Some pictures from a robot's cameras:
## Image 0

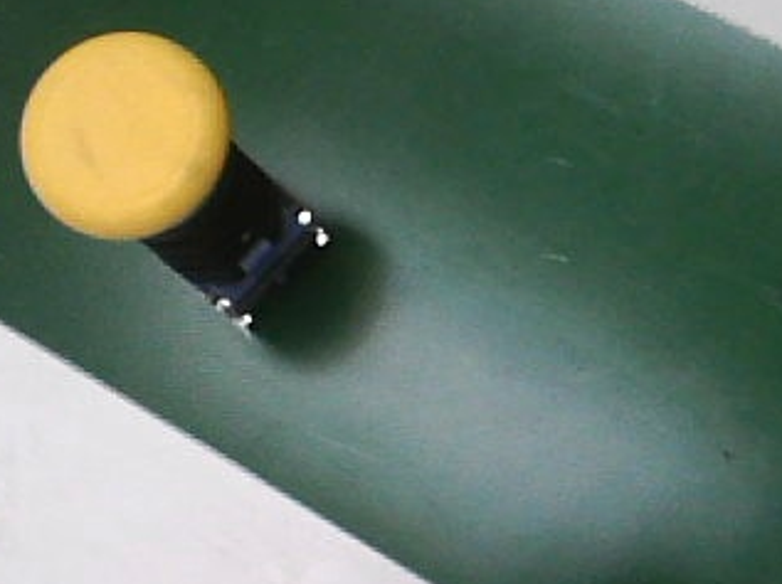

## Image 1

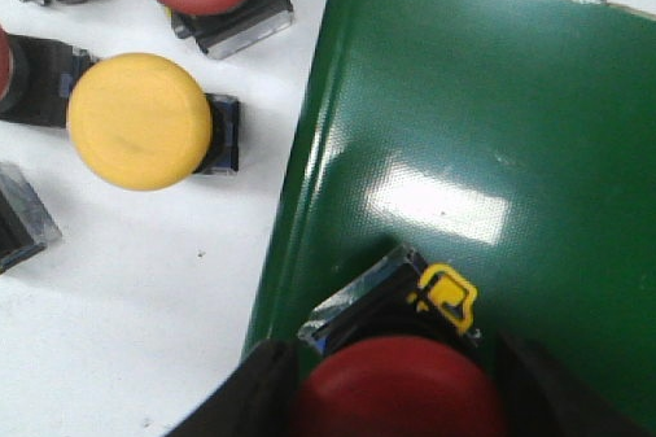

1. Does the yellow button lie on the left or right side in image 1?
left
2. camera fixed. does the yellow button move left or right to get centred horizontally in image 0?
right
